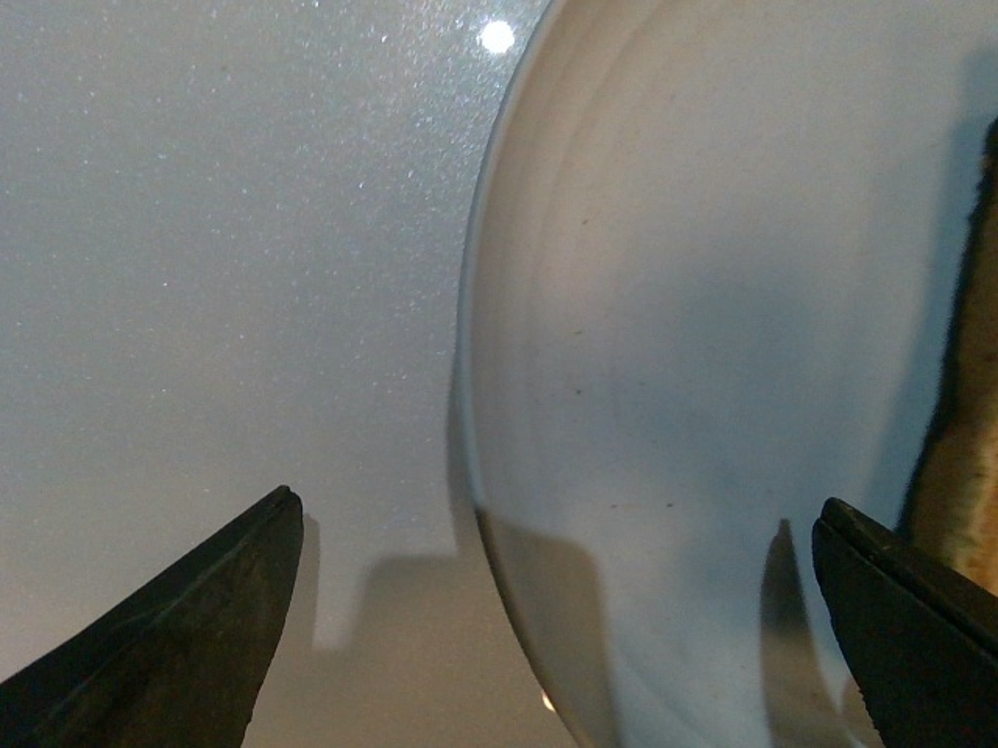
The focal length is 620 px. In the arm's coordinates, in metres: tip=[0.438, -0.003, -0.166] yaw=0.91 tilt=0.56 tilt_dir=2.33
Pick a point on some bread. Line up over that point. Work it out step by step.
Bread: at (967, 469)
Spot straight below the gripper: (543, 504)
Offset right in the image ≈ 0.068 m
Offset up in the image ≈ 0.009 m
Image right, in the arm's axes = (cos(yaw), sin(yaw)) = (cos(0.91), sin(0.91)) = (0.614, 0.790)
Image up, in the arm's axes = (-sin(yaw), cos(yaw)) = (-0.790, 0.614)
Move = offset right × image right + offset up × image up = 0.068 × (0.614, 0.790) + 0.009 × (-0.790, 0.614) = (0.035, 0.059) m
Goal = tip + move = (0.438, -0.003) + (0.035, 0.059) = (0.473, 0.056) m
Distance to move = √(0.035² + 0.059²) = 0.069 m
Lined up before moving (within 0.02 m)? 0.069 ≥ 0.02, so no
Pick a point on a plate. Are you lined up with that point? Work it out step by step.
Plate: at (686, 312)
Spot straight below the gripper: (543, 504)
Offset right in the image ≈ 0.024 m
Offset up in the image ≈ 0.035 m
Image right, in the arm's axes = (cos(yaw), sin(yaw)) = (cos(0.91), sin(0.91)) = (0.614, 0.790)
Image up, in the arm's axes = (-sin(yaw), cos(yaw)) = (-0.790, 0.614)
Move = offset right × image right + offset up × image up = 0.024 × (0.614, 0.790) + 0.035 × (-0.790, 0.614) = (-0.013, 0.040) m
Goal = tip + move = (0.438, -0.003) + (-0.013, 0.040) = (0.425, 0.037) m
Distance to move = √((-0.013)² + 0.040²) = 0.042 m
Lined up (within 0.02 m)? 0.042 ≥ 0.02, so no
